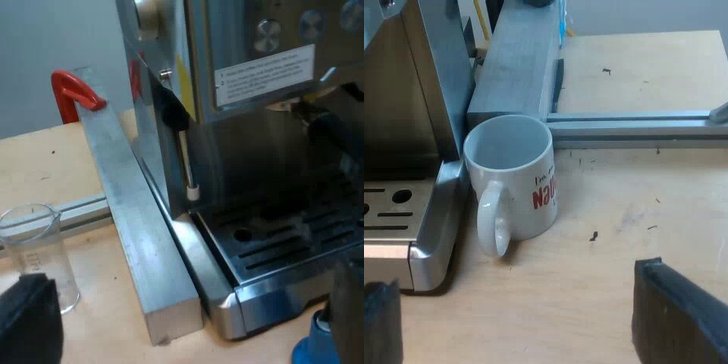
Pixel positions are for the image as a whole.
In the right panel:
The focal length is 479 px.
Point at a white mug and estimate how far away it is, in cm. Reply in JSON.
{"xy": [513, 185], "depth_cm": 41.7}
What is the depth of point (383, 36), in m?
0.408
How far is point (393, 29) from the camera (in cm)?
40.2
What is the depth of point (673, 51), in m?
0.678
